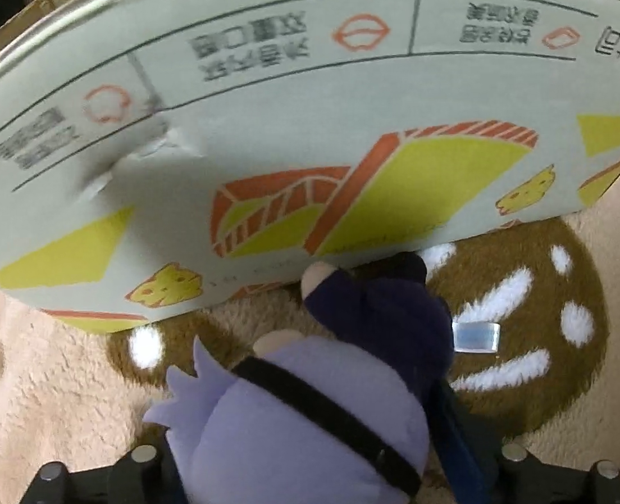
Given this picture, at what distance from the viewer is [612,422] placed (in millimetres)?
88

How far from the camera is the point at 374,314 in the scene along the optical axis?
0.092 metres

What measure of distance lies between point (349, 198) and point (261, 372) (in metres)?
0.045

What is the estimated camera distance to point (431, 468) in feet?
0.318

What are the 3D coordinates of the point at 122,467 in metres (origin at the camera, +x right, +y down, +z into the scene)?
(-0.048, 0.051, 0.064)

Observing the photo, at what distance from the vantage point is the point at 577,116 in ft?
0.204

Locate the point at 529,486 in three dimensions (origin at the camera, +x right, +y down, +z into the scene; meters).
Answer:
(0.049, 0.051, 0.053)

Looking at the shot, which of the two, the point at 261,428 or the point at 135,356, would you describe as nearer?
the point at 261,428

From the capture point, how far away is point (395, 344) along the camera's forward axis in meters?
0.088

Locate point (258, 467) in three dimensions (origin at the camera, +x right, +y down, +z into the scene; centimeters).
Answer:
(-1.2, 4.7, 6.5)

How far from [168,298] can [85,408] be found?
74mm

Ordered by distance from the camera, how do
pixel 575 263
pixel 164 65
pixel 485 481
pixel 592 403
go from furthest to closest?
pixel 575 263 > pixel 592 403 > pixel 485 481 > pixel 164 65

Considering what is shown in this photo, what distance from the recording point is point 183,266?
3.44 inches

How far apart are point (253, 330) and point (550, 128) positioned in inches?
4.41

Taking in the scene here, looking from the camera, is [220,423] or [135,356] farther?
[135,356]

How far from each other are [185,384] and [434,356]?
7.0cm

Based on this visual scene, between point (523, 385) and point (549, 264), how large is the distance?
0.053 meters

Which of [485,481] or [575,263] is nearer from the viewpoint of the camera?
[485,481]

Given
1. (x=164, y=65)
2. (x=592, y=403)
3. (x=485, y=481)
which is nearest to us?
(x=164, y=65)

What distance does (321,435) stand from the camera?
68 millimetres

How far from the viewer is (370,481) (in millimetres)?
66

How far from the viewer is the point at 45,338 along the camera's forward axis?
0.129m

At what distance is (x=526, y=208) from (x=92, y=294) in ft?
0.467
